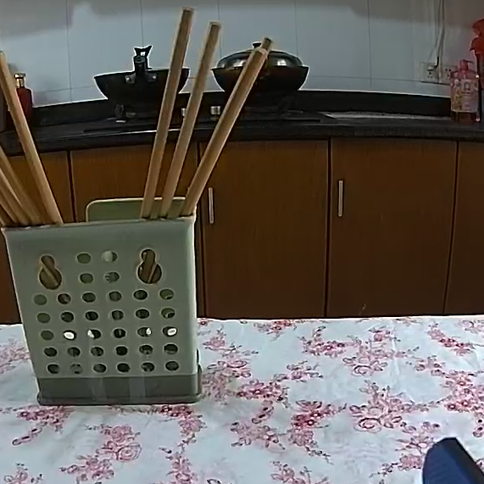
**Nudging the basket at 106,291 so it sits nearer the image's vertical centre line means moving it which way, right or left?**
right

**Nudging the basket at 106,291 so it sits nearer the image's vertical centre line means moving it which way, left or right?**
right

